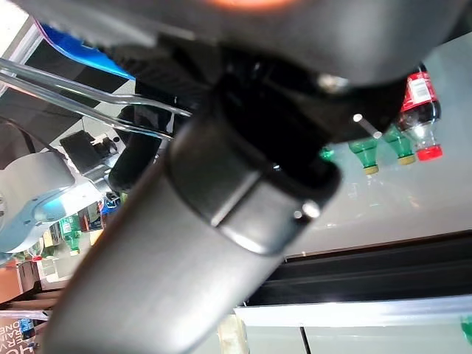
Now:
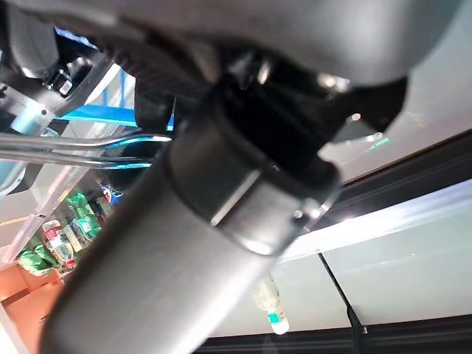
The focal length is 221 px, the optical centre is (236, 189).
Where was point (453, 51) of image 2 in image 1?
[458, 157]
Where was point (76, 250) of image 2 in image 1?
[46, 246]
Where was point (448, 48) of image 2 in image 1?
[453, 154]
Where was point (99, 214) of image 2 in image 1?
[83, 215]
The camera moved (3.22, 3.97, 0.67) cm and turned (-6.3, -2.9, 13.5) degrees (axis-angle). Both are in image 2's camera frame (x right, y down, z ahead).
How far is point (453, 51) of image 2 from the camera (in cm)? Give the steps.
Match in image 1: (458, 157)
Lens distortion: too large to triangulate
Estimated depth ≈ 38.2 cm
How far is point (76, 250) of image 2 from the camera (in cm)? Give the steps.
Match in image 1: (46, 246)
Lens distortion: small
With the camera's turn undone = (46, 246) rotated by (6.3, 2.9, -13.5) degrees = (84, 257)
Disparity in x = 84 − 76 = 8 px, too small to triangulate
Estimated depth ≈ 103.7 cm
